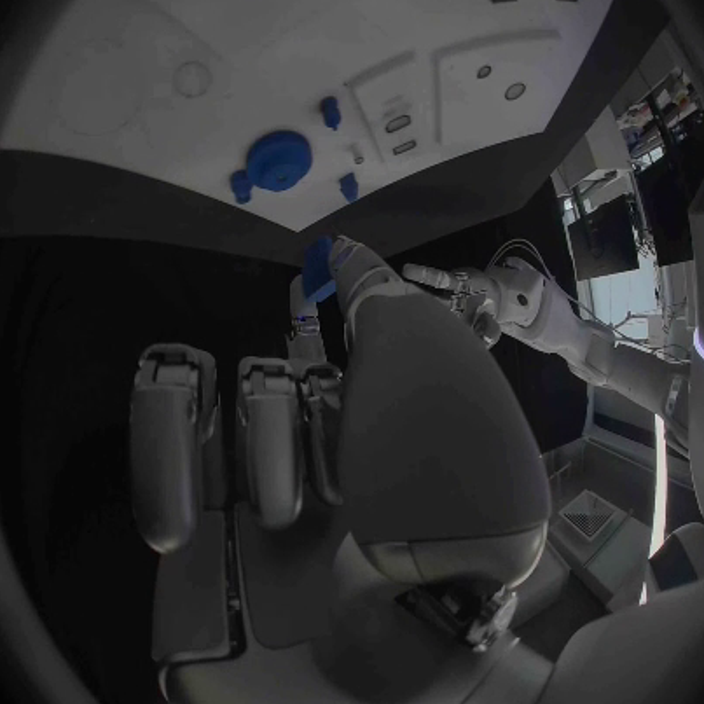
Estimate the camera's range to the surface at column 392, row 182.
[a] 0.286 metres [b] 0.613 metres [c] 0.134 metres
a
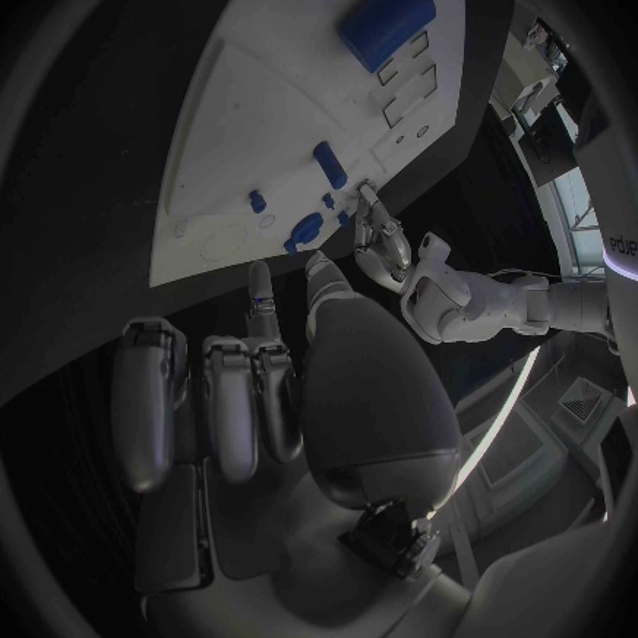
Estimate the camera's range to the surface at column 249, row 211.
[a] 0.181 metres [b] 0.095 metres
a
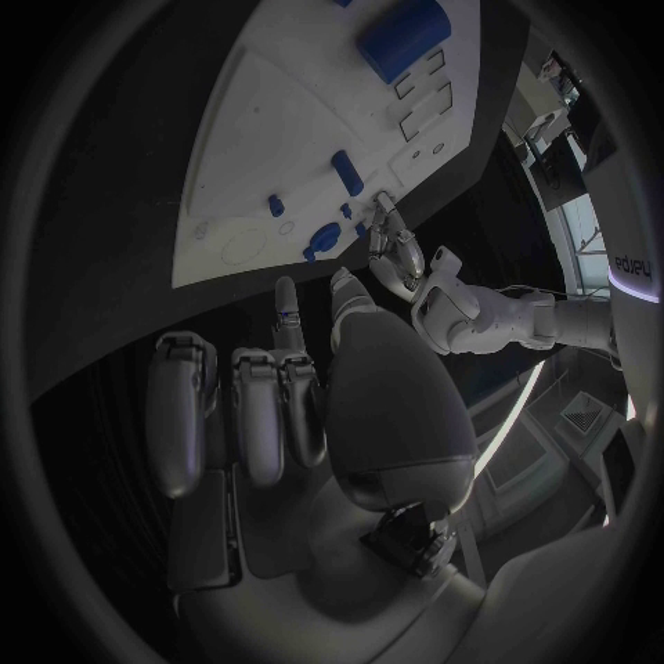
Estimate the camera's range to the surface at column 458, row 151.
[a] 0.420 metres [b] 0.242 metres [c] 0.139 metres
b
